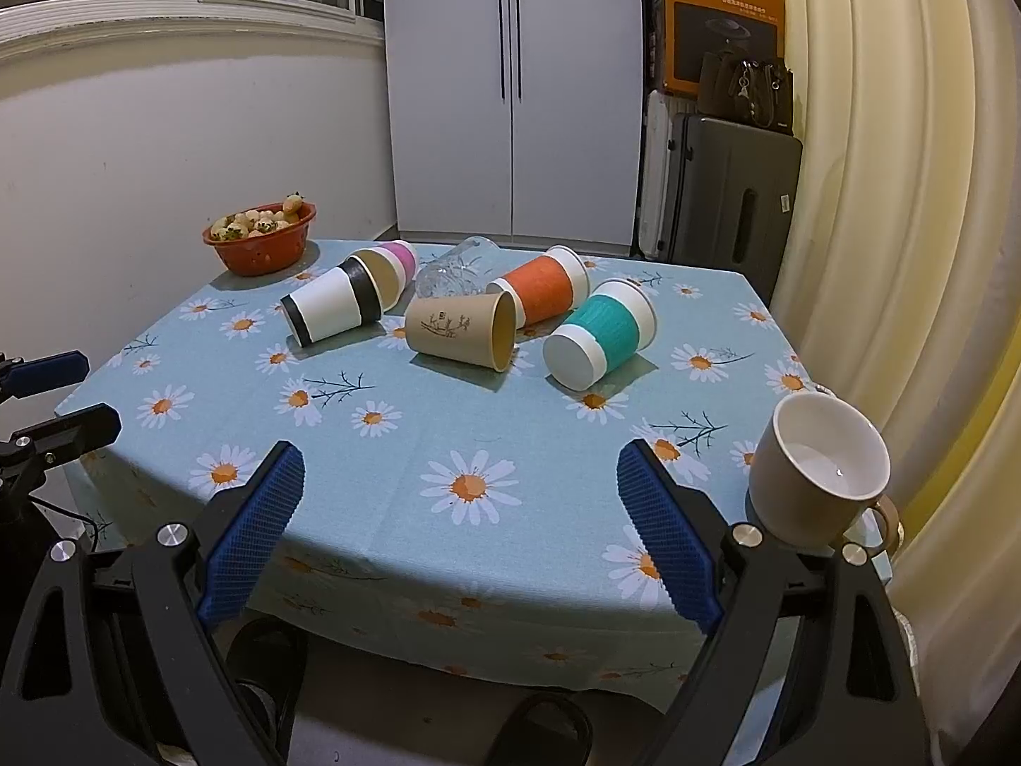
- Laying a cloth over one half of the frame, right or left, which half leaves the mug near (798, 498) uncovered?
- Left.
- A scanner reads this picture one horizontal line at a time, beginning with the top line. Which of the brown paper cup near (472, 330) or the mug does it reach first?
- The brown paper cup.
- Which way could the mug slide in the image and risk hitting the brown paper cup, left or right?
- Left.
- To get the brown paper cup sharp after focusing on the mug, would the focus have to move farther out?
- Yes.
- In a depth image where larger numbers mean farther from the camera, which would have the smaller value, the brown paper cup or the mug?
- The mug.
- If your eyes travel up the frame, which of the brown paper cup or the mug is the final one they meet?
- The brown paper cup.
